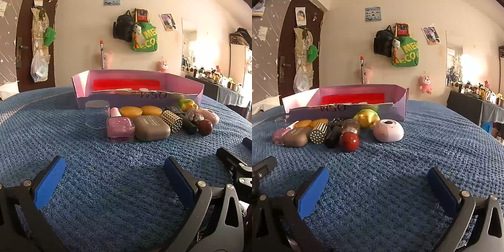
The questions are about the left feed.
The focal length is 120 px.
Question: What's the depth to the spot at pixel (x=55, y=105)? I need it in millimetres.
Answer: 244 mm.

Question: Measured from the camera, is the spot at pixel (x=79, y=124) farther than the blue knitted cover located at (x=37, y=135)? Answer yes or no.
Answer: yes

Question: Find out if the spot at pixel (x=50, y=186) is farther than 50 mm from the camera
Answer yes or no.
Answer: yes

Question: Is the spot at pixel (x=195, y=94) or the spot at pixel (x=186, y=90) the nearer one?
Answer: I'd say the spot at pixel (x=195, y=94).

